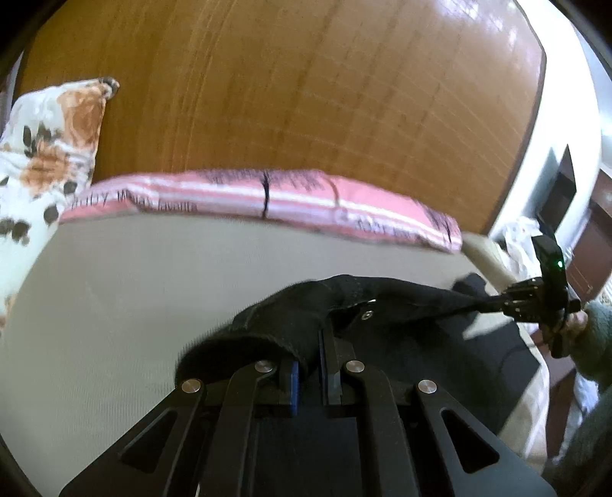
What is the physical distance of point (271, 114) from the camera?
46.6 cm

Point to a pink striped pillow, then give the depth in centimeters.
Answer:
(267, 198), 40.7 centimeters

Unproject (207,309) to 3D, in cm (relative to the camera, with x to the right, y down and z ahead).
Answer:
(-12.0, 6.3, 26.1)

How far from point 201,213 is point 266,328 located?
0.34m

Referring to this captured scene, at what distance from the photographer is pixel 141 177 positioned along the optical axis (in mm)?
326

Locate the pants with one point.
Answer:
(291, 324)

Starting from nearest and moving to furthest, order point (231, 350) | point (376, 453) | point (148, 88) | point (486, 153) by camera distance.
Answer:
point (376, 453)
point (231, 350)
point (148, 88)
point (486, 153)

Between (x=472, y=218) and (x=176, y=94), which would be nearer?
(x=176, y=94)

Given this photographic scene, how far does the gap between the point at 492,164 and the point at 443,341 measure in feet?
2.59

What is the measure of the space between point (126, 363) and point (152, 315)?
0.07m

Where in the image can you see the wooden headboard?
(306, 95)

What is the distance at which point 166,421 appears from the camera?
0.05 m

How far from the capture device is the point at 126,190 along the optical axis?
1.000 feet

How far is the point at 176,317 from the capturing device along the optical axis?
23.7cm

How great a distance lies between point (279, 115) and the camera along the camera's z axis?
0.47m

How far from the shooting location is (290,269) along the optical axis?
1.213 ft

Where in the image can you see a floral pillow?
(45, 153)

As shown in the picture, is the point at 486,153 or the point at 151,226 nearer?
the point at 151,226

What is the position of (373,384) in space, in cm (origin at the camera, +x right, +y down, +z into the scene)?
(2.1, 4.0, 6.6)

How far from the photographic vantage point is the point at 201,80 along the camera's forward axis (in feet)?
1.19

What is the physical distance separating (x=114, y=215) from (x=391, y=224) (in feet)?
1.89
